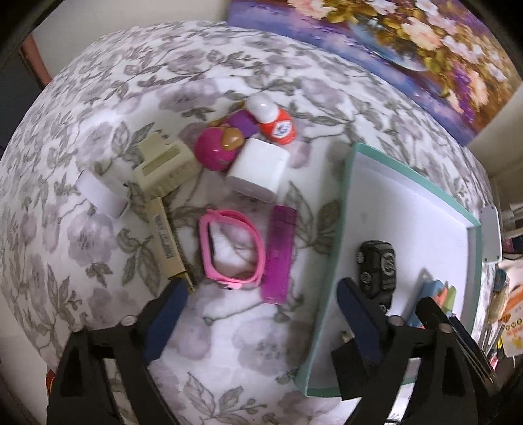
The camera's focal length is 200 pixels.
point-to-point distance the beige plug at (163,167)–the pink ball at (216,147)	0.045 meters
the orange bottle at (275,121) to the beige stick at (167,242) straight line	0.126 meters
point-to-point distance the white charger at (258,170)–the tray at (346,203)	0.075 meters
